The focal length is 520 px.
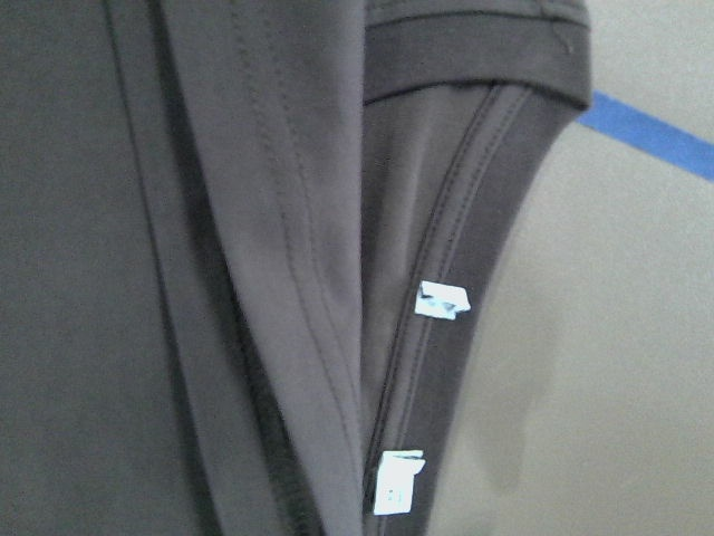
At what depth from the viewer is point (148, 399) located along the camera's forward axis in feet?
0.426

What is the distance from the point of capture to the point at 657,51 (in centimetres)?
14.5

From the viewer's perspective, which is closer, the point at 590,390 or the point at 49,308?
the point at 49,308

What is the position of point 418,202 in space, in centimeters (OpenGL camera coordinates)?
(1.6, 1.7, -13.4)

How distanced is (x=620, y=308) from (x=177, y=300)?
12.9 centimetres

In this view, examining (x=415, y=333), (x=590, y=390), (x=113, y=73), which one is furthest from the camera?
(x=590, y=390)

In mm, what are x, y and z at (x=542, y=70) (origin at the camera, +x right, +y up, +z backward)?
(47, 50, -133)

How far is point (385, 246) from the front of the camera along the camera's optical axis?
135 mm

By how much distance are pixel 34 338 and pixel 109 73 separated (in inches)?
2.51

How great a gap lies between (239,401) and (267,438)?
13 mm

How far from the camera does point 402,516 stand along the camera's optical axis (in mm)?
152

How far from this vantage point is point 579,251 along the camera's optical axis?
0.152 metres

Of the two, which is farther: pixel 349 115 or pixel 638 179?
pixel 638 179

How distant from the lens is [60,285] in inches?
4.71

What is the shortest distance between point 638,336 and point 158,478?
0.147m

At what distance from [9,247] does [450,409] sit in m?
0.119

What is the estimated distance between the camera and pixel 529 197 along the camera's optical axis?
0.145 meters

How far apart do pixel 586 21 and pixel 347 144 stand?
72 millimetres

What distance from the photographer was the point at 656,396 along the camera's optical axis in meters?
0.169

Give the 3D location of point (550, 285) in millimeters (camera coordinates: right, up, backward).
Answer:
(57, -6, -152)

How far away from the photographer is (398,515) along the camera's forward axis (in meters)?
0.152

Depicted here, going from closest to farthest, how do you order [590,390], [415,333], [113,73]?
[113,73] → [415,333] → [590,390]
